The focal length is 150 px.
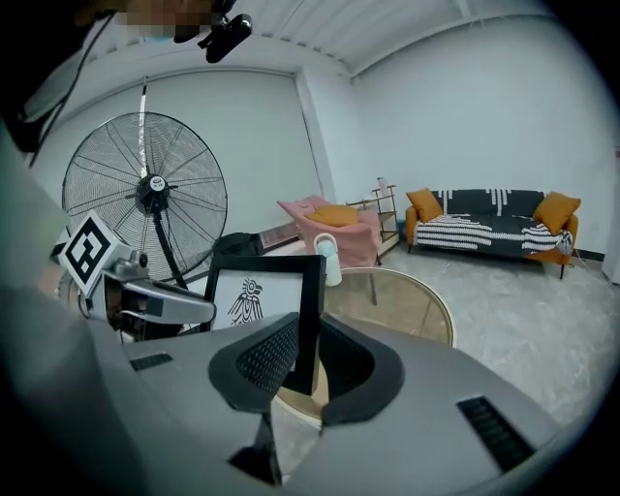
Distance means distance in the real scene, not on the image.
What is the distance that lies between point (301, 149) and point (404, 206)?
162.4 cm

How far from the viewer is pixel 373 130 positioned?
1.79 metres

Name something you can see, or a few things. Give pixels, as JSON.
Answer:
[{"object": "striped sofa", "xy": [493, 228]}, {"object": "pink chair", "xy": [336, 232]}]

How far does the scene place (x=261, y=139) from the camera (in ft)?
4.12

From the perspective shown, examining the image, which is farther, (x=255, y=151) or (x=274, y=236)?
(x=274, y=236)

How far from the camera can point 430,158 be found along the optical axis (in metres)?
1.38

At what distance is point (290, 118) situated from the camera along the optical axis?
4.518ft

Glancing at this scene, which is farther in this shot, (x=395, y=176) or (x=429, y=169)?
(x=395, y=176)

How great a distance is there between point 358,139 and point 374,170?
1.652 ft

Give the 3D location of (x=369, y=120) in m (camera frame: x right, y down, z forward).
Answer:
(0.900, -1.903, 1.760)

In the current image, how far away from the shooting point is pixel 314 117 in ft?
4.50

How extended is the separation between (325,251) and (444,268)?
130.5 centimetres

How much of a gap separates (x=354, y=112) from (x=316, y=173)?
1.21m

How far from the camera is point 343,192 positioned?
1.62 meters

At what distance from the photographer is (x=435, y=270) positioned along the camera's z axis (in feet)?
3.60

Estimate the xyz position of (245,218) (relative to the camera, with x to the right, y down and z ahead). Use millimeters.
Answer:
(-607, -244, 1288)

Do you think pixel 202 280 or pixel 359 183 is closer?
pixel 202 280

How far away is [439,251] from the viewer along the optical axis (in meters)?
1.35
